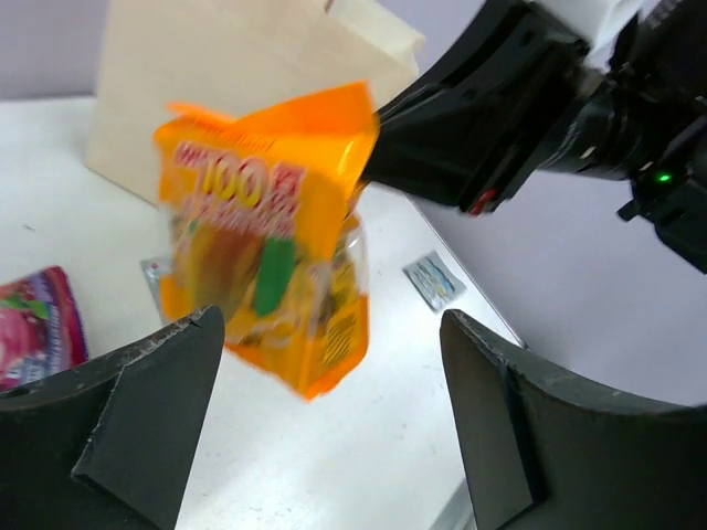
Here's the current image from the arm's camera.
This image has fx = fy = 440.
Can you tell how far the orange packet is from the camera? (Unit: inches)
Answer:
8.3
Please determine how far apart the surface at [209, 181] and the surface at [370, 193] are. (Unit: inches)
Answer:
23.3
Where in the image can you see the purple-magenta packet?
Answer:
[39, 326]
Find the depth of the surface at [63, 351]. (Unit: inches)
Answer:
14.9
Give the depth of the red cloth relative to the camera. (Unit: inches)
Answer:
not in view
